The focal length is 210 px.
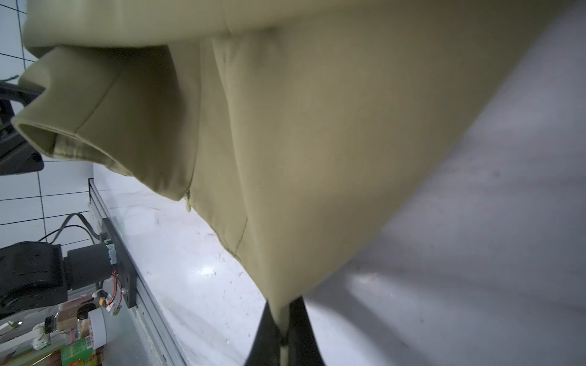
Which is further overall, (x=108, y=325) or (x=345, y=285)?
(x=108, y=325)

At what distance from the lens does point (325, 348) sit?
0.340ft

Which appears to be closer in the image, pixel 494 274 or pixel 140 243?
pixel 494 274

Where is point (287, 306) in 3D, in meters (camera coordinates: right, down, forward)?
(0.001, 0.045, 0.080)

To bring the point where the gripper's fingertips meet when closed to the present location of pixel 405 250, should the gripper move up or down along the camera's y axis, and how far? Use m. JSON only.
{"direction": "up", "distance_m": 0.027}

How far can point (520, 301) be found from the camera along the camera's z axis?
5.9 centimetres

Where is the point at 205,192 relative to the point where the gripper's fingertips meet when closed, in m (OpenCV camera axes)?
(-0.059, -0.044, 0.053)

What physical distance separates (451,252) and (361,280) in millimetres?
35

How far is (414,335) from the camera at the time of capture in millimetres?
78

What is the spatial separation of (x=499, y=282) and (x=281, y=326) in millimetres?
69

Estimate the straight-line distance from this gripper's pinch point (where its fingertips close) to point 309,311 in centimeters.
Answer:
2.0

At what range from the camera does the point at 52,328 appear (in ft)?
2.006

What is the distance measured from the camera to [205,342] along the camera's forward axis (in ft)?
0.608

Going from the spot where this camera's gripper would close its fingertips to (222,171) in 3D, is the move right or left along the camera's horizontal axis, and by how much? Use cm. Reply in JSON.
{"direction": "left", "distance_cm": 4.1}

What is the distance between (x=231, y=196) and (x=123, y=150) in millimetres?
71

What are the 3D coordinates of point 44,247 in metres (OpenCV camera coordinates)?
(-0.360, 0.090, 0.304)

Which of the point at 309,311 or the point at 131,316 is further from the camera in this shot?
the point at 131,316

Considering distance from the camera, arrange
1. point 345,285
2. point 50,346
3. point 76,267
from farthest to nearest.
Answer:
point 50,346, point 76,267, point 345,285

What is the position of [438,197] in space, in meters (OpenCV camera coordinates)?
(0.050, 0.005, 0.067)

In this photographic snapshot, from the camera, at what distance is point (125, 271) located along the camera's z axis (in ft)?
1.081

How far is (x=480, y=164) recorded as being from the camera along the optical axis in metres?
0.060

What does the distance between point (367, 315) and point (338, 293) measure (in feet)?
0.045

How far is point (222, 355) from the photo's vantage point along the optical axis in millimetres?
167

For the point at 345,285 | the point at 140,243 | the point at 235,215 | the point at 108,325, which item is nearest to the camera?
the point at 345,285

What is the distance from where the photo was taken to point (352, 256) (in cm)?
8.8

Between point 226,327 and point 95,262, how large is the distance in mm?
324

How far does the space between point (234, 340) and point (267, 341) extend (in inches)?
4.54
